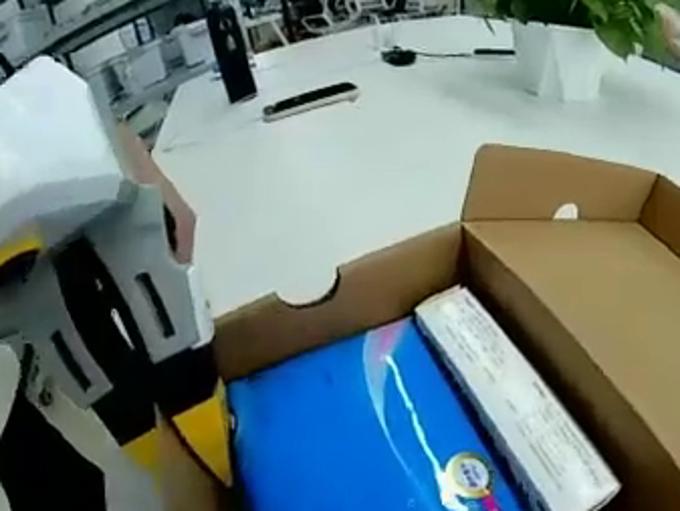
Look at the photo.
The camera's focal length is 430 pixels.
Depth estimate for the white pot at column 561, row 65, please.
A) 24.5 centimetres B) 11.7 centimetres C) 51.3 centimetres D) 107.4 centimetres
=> C
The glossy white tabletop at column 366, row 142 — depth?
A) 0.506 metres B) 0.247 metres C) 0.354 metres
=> A
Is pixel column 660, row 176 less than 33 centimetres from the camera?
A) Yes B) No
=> A
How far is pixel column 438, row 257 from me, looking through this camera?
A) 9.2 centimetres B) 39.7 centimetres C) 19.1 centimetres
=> C
